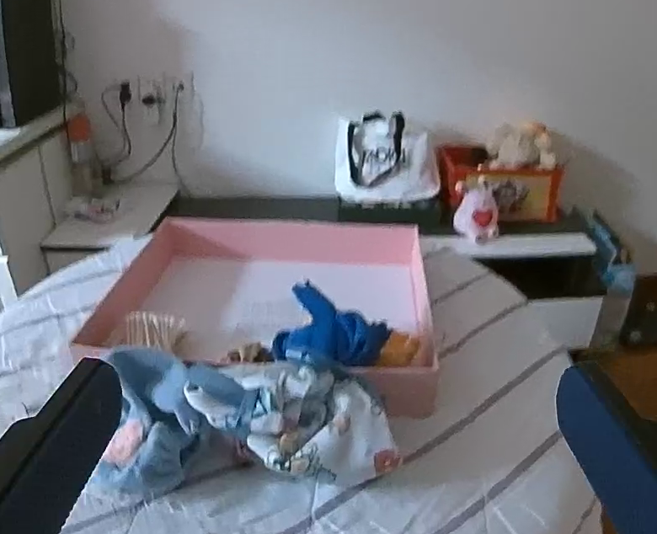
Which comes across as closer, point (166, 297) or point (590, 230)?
point (166, 297)

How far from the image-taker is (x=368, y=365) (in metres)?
0.40

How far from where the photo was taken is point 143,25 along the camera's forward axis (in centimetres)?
143.8

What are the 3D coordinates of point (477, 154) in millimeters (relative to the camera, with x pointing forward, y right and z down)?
(1584, 476, -354)

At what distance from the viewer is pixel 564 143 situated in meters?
1.63

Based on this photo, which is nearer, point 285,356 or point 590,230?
point 285,356

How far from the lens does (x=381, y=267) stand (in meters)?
0.62

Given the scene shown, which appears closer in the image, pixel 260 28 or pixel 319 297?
pixel 319 297

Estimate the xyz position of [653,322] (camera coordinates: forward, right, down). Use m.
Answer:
(1.709, 1.242, 0.241)

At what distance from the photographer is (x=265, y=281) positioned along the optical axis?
1.931ft

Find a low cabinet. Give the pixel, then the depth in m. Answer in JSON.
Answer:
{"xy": [520, 243], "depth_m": 1.425}

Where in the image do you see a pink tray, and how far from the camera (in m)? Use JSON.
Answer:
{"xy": [250, 232], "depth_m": 0.617}

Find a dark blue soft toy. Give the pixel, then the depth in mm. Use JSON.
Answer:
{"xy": [334, 332], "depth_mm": 391}

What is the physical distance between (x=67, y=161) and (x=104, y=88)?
0.896 ft

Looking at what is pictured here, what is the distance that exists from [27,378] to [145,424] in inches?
6.83

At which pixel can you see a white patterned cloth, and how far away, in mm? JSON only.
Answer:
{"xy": [309, 412], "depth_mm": 331}

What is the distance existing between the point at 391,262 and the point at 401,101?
1.09 metres

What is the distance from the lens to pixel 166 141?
1.62 meters

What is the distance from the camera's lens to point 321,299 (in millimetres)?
405

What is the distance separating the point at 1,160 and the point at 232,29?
0.79 m

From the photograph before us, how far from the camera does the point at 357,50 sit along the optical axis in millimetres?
1488
